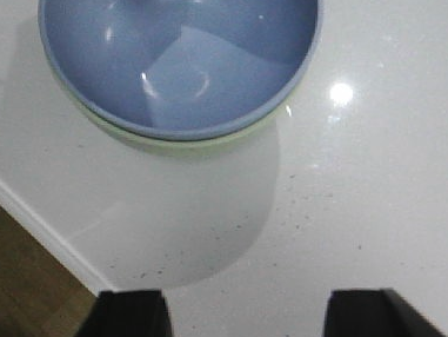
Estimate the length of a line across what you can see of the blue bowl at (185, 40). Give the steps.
Physical size ≈ 13.4 cm
Edges: (40, 31), (318, 21)
Apparent size = √((318 - 40)² + (31 - 21)²) = 278 px
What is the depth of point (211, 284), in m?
0.30
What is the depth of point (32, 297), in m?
1.01
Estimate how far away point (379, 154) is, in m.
0.33
